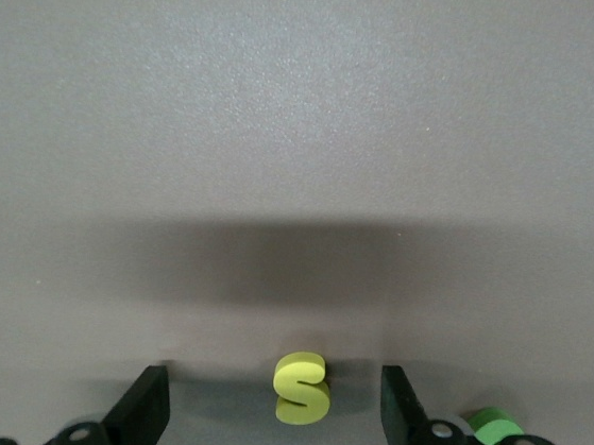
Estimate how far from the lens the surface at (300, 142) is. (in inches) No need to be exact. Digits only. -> 6
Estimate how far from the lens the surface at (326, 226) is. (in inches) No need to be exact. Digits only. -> 6
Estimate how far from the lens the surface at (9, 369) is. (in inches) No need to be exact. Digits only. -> 6
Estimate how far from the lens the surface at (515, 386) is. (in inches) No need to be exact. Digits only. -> 6
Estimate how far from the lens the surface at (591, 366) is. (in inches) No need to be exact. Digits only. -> 6
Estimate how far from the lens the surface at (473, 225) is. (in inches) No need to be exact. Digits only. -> 6
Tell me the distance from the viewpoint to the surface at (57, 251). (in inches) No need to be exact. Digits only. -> 6
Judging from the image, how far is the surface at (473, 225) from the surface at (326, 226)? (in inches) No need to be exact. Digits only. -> 2
